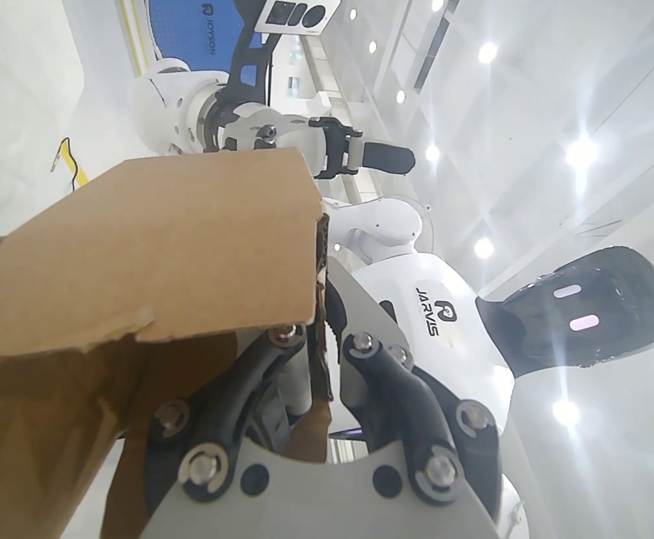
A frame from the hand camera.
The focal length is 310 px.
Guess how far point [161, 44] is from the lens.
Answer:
Point [161, 44] sits about 247.4 cm away.
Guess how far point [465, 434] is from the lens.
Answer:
Point [465, 434] sits about 7.2 cm away.
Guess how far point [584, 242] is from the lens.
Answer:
Point [584, 242] sits about 368.8 cm away.
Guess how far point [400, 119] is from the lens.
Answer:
Point [400, 119] sits about 601.5 cm away.
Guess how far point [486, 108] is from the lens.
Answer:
Point [486, 108] sits about 455.3 cm away.
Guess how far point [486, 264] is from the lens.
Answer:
Point [486, 264] sits about 475.1 cm away.
